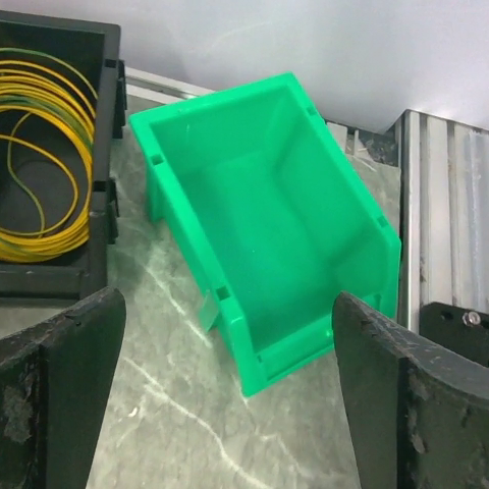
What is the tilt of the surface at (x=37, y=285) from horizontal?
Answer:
approximately 51 deg
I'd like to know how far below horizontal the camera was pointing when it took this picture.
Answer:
approximately 65 deg
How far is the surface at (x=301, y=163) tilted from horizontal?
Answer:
approximately 88 deg
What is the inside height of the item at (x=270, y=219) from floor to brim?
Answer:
approximately 7.7 cm
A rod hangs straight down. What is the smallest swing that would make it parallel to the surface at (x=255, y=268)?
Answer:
approximately 89 deg
